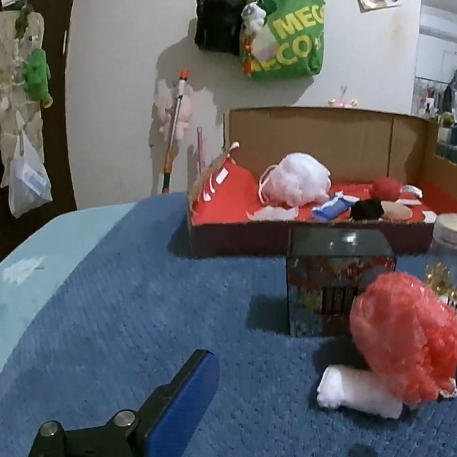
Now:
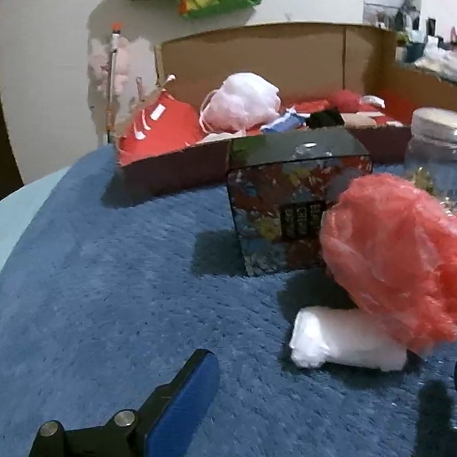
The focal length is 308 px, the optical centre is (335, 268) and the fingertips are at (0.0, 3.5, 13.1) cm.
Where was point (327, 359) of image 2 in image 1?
[342, 403]
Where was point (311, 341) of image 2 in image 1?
[333, 388]
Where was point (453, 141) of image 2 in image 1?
out of view
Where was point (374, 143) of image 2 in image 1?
[405, 237]
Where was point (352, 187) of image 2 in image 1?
[377, 282]
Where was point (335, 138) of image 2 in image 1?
[370, 239]
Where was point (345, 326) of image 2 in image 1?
[360, 381]
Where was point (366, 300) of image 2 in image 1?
[376, 363]
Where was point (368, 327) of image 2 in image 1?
[376, 384]
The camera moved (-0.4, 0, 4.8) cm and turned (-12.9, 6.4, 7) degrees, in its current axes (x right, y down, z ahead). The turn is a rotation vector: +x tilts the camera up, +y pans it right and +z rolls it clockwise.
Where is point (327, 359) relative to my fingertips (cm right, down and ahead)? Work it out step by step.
Match in image 1: (342, 403)
Lens distortion: too large to triangulate
Depth by eye ≈ 12.0 cm
Right of the camera = (x - centre x) * depth / focal length = (327 - 335) * 12.0 / 308 = -0.3 cm
Down from the camera = (y - centre y) * depth / focal length = (359 - 268) * 12.0 / 308 = 3.5 cm
From the fingertips = (right, down, depth) - fingertips = (-0.3, 3.5, 12.0) - (0.0, 3.5, 13.1) = (-0.3, 0.0, -1.1) cm
Between the fingers? yes
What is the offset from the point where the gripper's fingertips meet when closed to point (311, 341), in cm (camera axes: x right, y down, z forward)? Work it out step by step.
Match in image 1: (333, 388)
Lens distortion: too large to triangulate
Depth by eye ≈ 11.8 cm
Right of the camera = (x - centre x) * depth / focal length = (311 - 335) * 11.8 / 308 = -0.9 cm
Down from the camera = (y - centre y) * depth / focal length = (341 - 268) * 11.8 / 308 = 2.8 cm
From the fingertips = (right, down, depth) - fingertips = (-0.9, 2.8, 11.8) - (0.0, 3.5, 13.1) = (-0.9, -0.7, -1.3) cm
Between the fingers? yes
